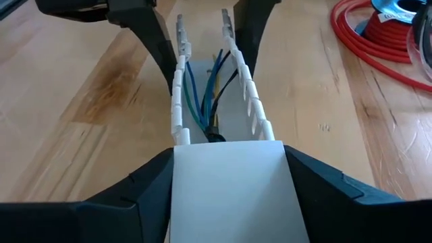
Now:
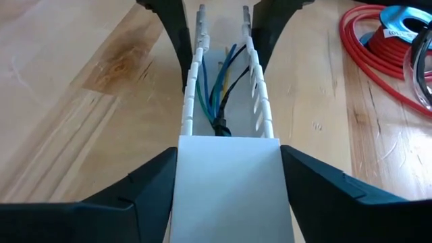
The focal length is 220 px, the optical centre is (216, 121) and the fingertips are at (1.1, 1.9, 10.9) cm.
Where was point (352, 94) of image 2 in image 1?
[356, 87]
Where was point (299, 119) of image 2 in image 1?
[303, 121]
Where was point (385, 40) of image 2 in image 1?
[382, 25]
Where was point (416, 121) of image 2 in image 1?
out of view
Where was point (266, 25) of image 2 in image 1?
[247, 25]
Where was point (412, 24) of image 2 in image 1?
[407, 4]
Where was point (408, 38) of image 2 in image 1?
[407, 19]
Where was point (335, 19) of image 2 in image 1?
[325, 13]
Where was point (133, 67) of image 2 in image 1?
[122, 93]
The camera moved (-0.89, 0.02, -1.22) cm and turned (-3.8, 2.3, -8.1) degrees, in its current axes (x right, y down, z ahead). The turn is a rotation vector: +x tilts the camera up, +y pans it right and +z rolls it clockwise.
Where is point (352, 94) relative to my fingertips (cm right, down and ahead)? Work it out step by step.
In image 1: (356, 87)
Lens distortion: small
Without the rotation = (356, 87) rotated by (3.8, -2.3, 8.1) degrees = (349, 92)
Disparity in x = 349 - 352 = -3 px, too small to triangulate
Estimated depth ~ 19.5 cm
Right of the camera ~ 12.2 cm
Down from the camera ~ -2.5 cm
From the fingertips = (right, down, depth) - fingertips = (12.2, -2.5, 19.5) - (1.1, 1.9, 10.9) = (11.1, -4.4, 8.6) cm
If I closed now, would that point be between the fingertips? no
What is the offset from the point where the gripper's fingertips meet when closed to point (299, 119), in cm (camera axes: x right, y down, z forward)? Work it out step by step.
In image 1: (303, 121)
Lens distortion: small
Without the rotation = (303, 121) rotated by (3.8, -2.3, 8.1) degrees = (293, 118)
Disparity in x = 293 - 299 = -6 px, too small to triangulate
Estimated depth ~ 17.7 cm
Right of the camera = (x - centre x) * depth / focal length = (299 - 216) * 17.7 / 220 = 6.7 cm
Down from the camera = (y - centre y) * depth / focal length = (119 - 121) * 17.7 / 220 = -0.2 cm
From the fingertips = (right, down, depth) - fingertips = (6.7, -0.2, 17.7) - (1.1, 1.9, 10.9) = (5.6, -2.1, 6.8) cm
If I closed now, would that point be between the fingertips? no
